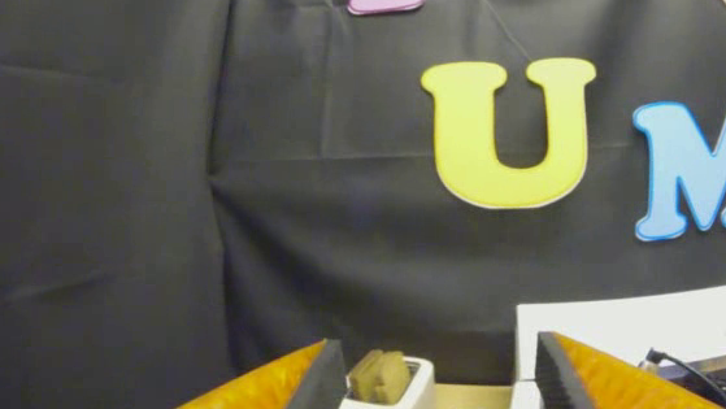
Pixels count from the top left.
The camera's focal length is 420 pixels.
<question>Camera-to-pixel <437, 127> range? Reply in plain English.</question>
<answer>Depth: 788 millimetres.</answer>
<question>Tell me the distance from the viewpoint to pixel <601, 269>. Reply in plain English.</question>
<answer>I'd say 712 millimetres.</answer>
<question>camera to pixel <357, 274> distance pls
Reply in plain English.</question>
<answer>Around 828 millimetres.</answer>
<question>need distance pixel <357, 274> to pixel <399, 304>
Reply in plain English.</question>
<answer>Looks like 107 millimetres.</answer>
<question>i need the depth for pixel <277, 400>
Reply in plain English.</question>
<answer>Close to 111 millimetres.</answer>
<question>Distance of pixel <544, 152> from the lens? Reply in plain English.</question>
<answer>I'd say 742 millimetres.</answer>
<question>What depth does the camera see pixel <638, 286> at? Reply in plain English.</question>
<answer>Approximately 691 millimetres.</answer>
